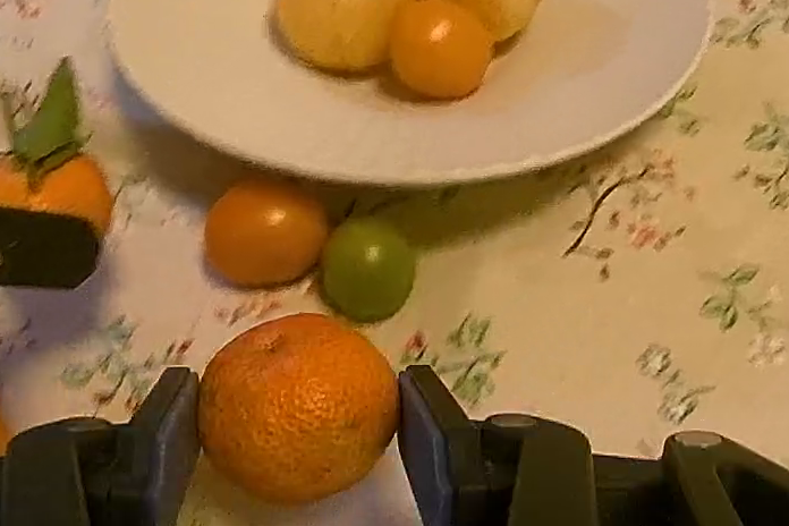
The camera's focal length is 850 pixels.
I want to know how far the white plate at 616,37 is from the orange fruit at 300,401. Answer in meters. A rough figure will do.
0.19
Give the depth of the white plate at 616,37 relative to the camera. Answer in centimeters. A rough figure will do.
27
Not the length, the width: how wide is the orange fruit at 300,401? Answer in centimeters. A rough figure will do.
3
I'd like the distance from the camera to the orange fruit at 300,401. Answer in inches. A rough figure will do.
5
